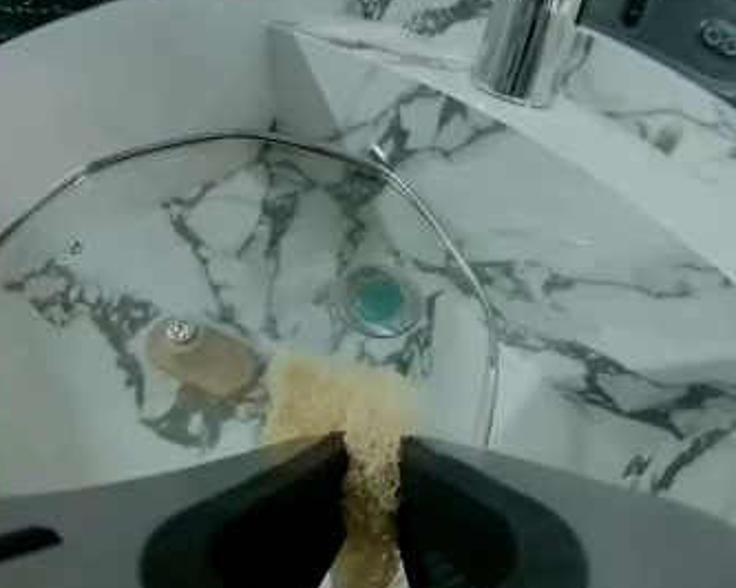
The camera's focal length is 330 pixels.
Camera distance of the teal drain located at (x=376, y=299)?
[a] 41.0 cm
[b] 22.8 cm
b
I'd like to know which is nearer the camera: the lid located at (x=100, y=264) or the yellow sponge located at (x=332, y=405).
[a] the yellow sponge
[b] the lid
a
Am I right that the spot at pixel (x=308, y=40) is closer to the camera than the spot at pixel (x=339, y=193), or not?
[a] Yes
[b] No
a
